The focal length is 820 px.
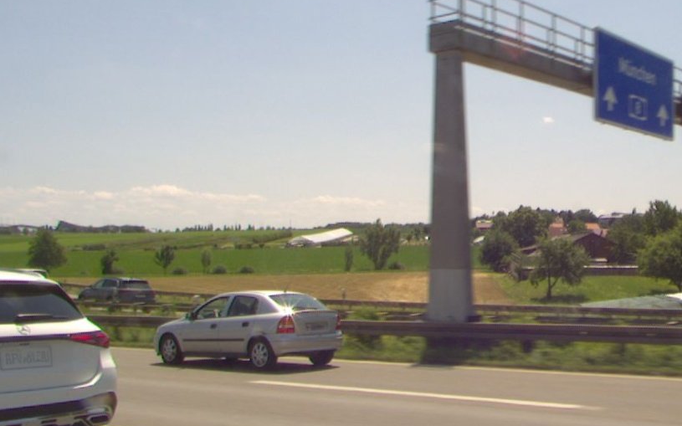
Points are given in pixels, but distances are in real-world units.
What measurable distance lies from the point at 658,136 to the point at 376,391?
16647 millimetres

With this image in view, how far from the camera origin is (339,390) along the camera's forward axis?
12360mm

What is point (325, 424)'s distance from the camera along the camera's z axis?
927cm

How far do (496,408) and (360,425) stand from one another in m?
1.98

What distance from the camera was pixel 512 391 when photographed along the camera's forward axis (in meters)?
11.7

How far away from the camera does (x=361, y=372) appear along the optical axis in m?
15.2

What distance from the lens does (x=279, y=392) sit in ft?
40.3

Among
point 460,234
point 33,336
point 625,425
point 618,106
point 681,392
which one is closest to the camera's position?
point 33,336

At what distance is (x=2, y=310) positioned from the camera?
5989mm

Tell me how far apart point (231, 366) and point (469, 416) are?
332 inches

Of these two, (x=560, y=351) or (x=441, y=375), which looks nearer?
(x=441, y=375)

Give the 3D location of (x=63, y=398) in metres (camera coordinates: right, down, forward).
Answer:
(-1.79, 1.19, 5.83)

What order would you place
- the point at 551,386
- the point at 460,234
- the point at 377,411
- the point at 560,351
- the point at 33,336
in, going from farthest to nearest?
the point at 460,234 → the point at 560,351 → the point at 551,386 → the point at 377,411 → the point at 33,336

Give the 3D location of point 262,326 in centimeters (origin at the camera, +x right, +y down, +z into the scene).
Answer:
(-137, 199, 1542)

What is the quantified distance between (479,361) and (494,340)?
553 mm

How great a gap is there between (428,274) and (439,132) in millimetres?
3185

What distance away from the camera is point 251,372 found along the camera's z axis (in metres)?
15.5

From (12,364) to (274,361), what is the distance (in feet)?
31.7

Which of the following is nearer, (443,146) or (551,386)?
(551,386)

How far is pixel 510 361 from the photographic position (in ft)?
50.7

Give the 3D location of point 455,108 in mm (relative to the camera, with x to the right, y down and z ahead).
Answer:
(2623, -2307, 18790)

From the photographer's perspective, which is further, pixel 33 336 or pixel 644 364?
pixel 644 364

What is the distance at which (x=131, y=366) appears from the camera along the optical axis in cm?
620
